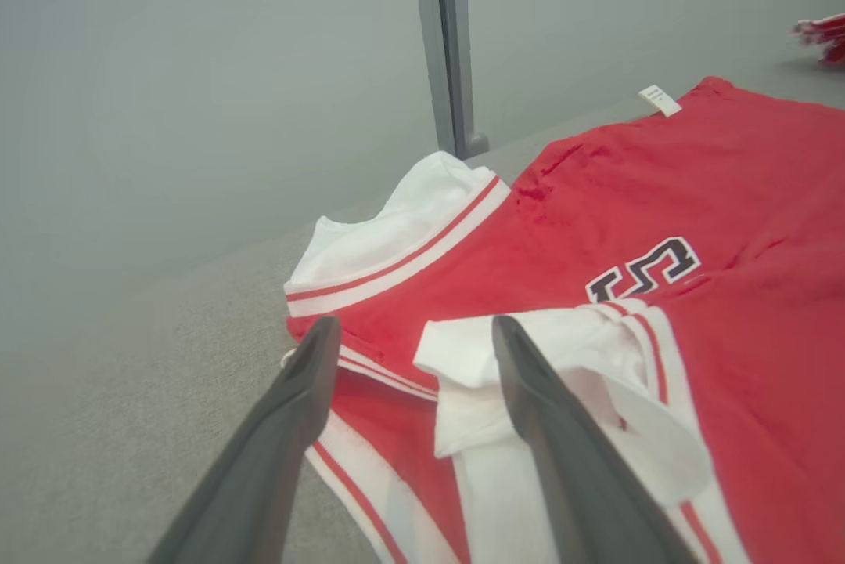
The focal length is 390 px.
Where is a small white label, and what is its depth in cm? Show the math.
Location: (653, 95)
Endpoints: (645, 88), (675, 112)
Apparent size = √((675 − 645)² + (112 − 88)²) = 38 px
True size ≈ 3.0 cm
Distance from the camera = focal length × true size / apparent size = 390 × 3.0 / 38 = 30.8 cm
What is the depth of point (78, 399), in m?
0.213
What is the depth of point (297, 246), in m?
0.282
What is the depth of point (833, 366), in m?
0.141
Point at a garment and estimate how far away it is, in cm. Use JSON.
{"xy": [643, 198], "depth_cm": 22.1}
